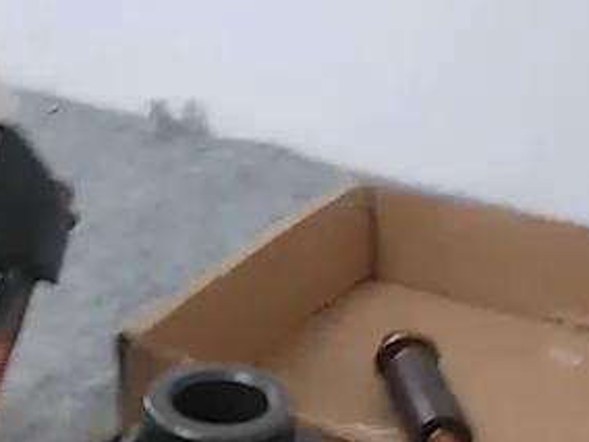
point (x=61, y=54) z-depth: 0.52 m
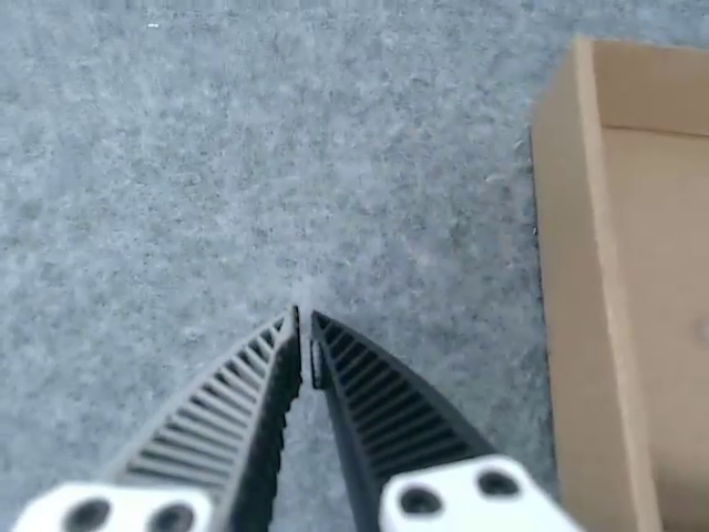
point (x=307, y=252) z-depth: 0.18 m
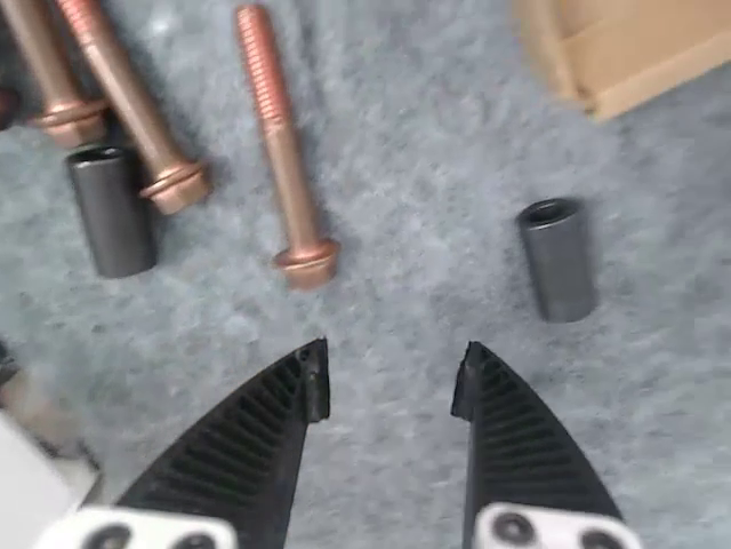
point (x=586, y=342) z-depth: 0.18 m
